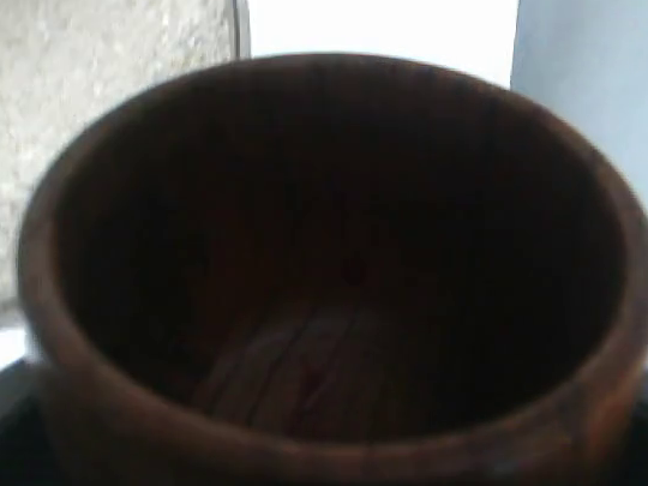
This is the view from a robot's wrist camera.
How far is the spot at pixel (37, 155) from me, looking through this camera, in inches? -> 8.9 in.
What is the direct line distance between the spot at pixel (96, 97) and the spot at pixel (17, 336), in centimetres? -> 10.4 cm.
